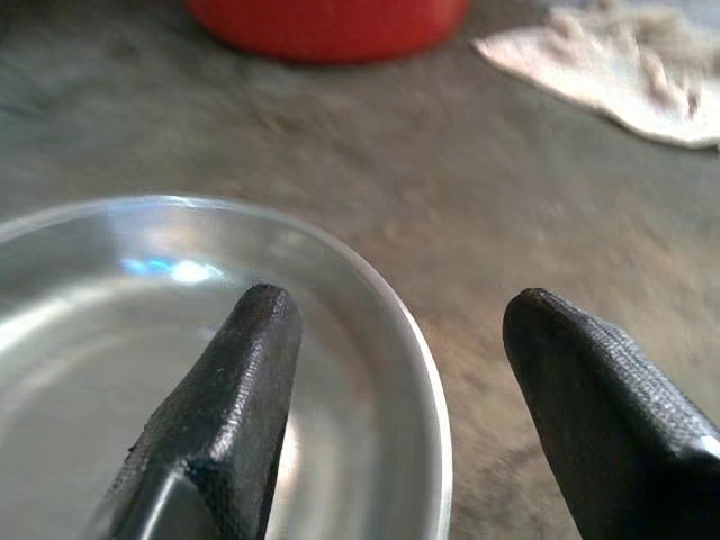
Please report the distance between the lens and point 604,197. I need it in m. I'd say 0.257 m.
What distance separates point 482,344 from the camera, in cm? 17.7 cm from the camera.
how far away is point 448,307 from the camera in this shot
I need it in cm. It's 18.9 cm away.
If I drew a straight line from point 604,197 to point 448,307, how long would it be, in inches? It's about 5.3 in.
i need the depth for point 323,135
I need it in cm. That's 28.0 cm.
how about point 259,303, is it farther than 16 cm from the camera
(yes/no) No.
